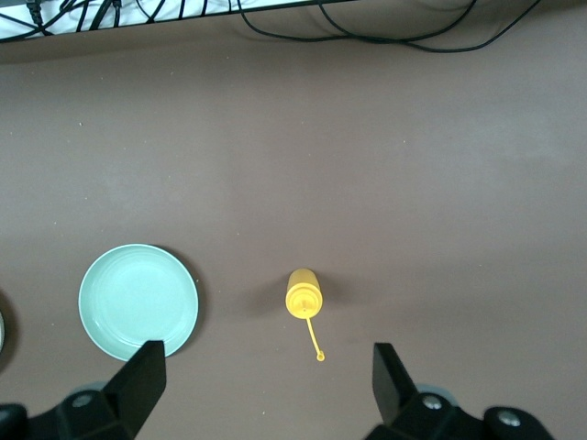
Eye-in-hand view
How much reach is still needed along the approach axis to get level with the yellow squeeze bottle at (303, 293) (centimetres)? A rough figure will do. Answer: About 28 cm.
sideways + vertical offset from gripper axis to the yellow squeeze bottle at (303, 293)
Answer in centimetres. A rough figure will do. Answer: It's 2 cm right and 7 cm down in the gripper's frame.
